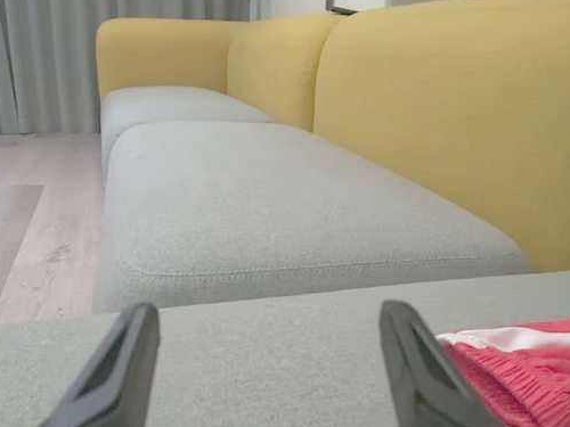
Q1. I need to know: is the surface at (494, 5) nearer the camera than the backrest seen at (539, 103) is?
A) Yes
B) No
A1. B

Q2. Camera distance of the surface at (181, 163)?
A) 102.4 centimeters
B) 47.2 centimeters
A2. A

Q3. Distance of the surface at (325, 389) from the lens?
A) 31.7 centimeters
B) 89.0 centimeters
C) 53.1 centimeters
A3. A

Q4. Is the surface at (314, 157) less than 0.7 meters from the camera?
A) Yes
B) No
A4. B

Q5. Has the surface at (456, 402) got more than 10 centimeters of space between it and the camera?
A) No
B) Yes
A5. A

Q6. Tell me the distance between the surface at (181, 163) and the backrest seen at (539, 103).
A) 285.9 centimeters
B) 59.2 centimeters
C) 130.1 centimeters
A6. B

